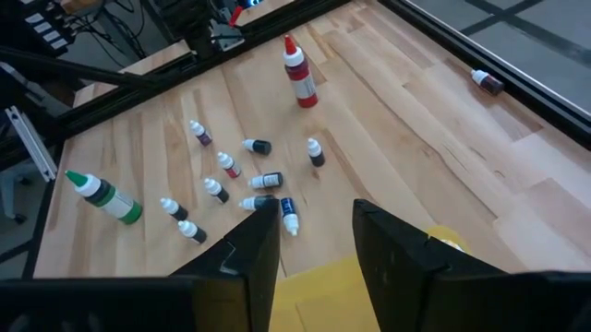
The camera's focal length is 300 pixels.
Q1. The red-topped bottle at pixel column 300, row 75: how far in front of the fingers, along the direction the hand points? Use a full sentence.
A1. For the fingertips to be even with the red-topped bottle at pixel column 300, row 75, the arm must advance 14.1 in.

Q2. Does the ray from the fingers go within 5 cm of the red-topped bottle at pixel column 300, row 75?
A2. yes

